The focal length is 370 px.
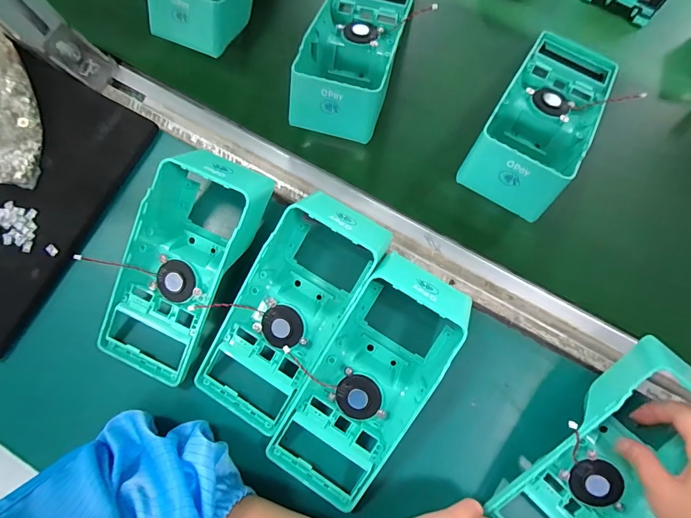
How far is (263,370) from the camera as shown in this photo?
305 millimetres

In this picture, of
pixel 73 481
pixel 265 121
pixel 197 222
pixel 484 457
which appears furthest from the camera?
pixel 265 121

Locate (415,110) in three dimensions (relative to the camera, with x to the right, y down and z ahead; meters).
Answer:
(0.068, -0.144, 0.362)

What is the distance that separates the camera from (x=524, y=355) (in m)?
0.306

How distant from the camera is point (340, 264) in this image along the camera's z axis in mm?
344

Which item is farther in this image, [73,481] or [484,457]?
[484,457]

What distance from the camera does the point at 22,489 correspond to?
0.242 metres

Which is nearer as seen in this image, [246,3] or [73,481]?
[73,481]

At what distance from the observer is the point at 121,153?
13.94 inches

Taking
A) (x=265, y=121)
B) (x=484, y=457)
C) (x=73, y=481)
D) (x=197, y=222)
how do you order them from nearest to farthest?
(x=73, y=481) < (x=484, y=457) < (x=197, y=222) < (x=265, y=121)

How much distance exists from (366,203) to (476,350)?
0.525 feet

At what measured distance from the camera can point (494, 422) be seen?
30.3 centimetres

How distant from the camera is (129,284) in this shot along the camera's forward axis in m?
0.314

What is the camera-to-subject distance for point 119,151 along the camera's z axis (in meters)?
0.354

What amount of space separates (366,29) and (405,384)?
1.077 feet

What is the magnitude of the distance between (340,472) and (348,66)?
1.203 ft

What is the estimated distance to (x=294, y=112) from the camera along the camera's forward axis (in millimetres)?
340

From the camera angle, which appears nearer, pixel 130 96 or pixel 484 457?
pixel 484 457

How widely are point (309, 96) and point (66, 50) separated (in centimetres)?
25.3

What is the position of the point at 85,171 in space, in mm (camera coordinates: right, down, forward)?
(-242, -82, 350)

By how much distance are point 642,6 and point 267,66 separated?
1.245 feet

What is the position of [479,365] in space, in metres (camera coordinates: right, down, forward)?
(0.111, 0.088, 0.310)

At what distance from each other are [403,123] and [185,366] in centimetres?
29.2
